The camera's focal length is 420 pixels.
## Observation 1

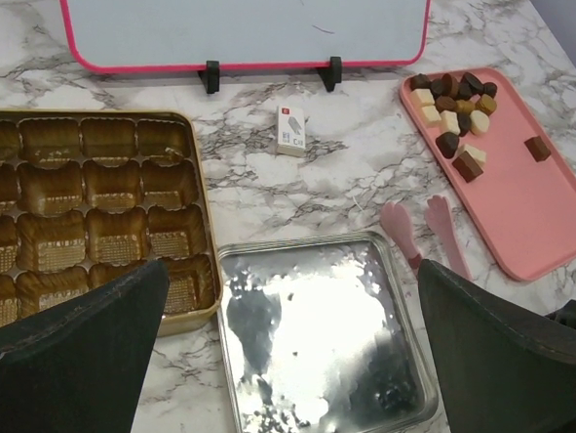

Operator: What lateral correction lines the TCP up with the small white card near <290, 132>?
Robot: 1.3 cm to the left
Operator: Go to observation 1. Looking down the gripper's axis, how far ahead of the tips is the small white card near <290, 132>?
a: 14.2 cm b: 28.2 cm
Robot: b: 28.2 cm
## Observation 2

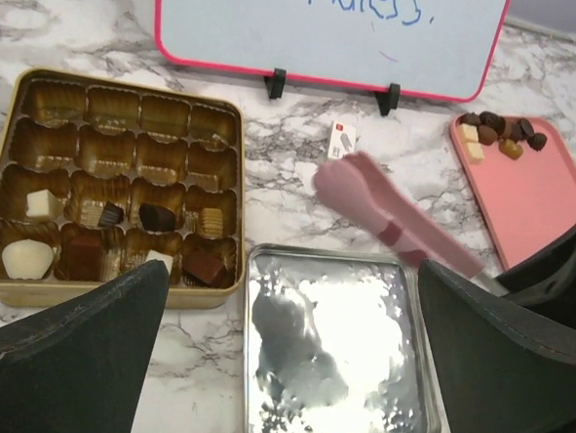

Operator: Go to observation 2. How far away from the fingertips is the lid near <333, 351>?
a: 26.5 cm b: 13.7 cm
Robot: a: 26.5 cm
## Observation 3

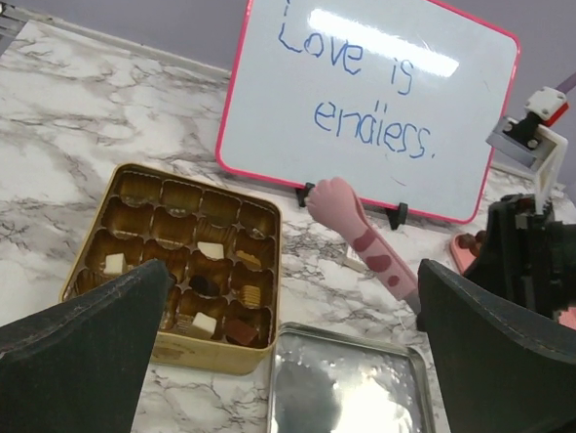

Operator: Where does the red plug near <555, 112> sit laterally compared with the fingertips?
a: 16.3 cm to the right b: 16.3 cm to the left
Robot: a: 16.3 cm to the right
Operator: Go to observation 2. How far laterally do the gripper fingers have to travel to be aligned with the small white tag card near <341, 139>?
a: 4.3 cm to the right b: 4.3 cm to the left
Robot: a: 4.3 cm to the right
